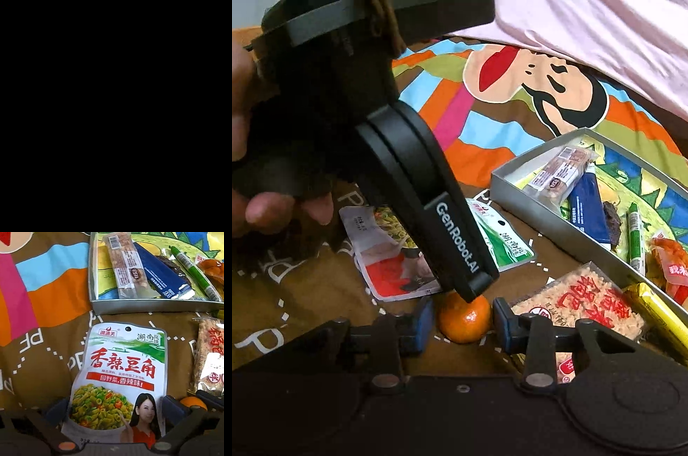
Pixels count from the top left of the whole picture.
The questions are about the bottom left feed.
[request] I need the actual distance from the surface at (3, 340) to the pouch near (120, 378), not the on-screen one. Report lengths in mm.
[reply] 162 mm
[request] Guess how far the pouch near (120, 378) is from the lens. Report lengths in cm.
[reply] Close to 15.6 cm.
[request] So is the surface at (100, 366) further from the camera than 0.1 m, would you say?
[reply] yep
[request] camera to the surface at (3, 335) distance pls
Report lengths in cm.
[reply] About 18.9 cm.
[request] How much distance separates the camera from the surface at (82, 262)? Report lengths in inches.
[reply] That's 9.1 in.
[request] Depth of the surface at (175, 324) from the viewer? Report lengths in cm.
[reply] About 20.4 cm.
